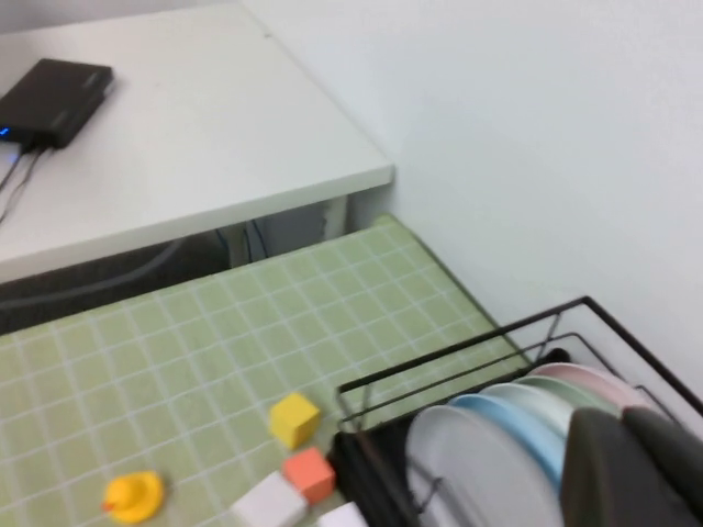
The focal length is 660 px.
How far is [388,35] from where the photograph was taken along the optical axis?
0.905 meters

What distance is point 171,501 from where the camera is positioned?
62.7 centimetres

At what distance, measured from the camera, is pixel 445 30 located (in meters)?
0.788

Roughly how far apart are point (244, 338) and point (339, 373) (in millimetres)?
120

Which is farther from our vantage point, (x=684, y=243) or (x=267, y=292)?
(x=267, y=292)

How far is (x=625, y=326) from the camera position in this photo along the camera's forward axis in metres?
0.664

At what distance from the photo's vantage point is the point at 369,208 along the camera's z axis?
1.084 m

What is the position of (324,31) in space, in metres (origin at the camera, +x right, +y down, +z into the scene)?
(-0.039, -0.396, 1.072)

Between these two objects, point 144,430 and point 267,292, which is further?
point 267,292

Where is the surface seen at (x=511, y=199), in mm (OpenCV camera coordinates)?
(187, -91, 768)

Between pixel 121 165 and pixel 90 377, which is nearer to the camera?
pixel 90 377

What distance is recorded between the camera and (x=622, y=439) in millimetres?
101

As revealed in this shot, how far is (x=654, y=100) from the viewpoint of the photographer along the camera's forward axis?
1.829ft

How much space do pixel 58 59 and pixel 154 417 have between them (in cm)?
65.8

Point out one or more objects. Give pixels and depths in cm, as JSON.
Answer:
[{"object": "rack", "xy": [461, 363], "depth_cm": 76.9}]

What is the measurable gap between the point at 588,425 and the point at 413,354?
2.203 ft

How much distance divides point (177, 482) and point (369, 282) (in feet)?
1.122

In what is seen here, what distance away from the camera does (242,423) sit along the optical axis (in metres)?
0.691
